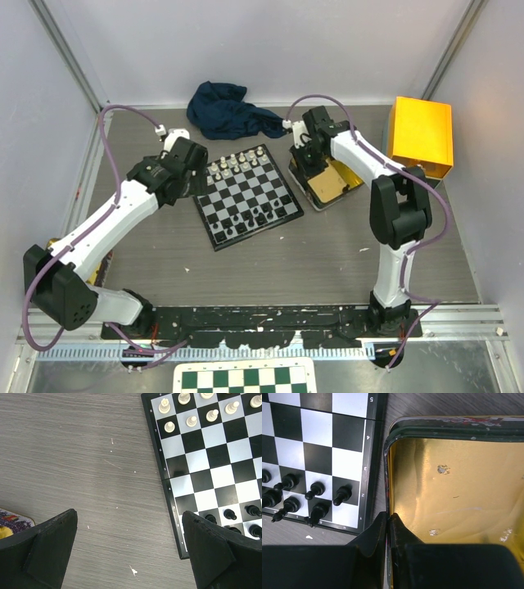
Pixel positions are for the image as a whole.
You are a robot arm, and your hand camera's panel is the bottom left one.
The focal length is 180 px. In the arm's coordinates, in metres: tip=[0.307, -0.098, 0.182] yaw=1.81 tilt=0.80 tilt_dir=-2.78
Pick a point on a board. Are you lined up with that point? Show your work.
Board: pixel (241, 470)
Spot straight below the gripper: (142, 494)
Error right in the picture: about 0.154 m
Error up in the picture: about 0.040 m
Picture right, in the arm's axes = (cos(yaw), sin(yaw)) = (cos(1.81), sin(1.81)) = (-0.237, 0.972)
Picture up, in the arm's axes = (-sin(yaw), cos(yaw)) = (-0.972, -0.237)
Move = error right * picture right + error up * picture up = 0.154 * (-0.237, 0.972) + 0.040 * (-0.972, -0.237) = (-0.075, 0.140) m
Target = tip + move = (0.307, -0.098) + (-0.075, 0.140) = (0.232, 0.042) m
Length of the move = sqrt((-0.075)^2 + 0.140^2) = 0.159 m
Lined up (within 0.02 m)? 0.159 >= 0.02, so no
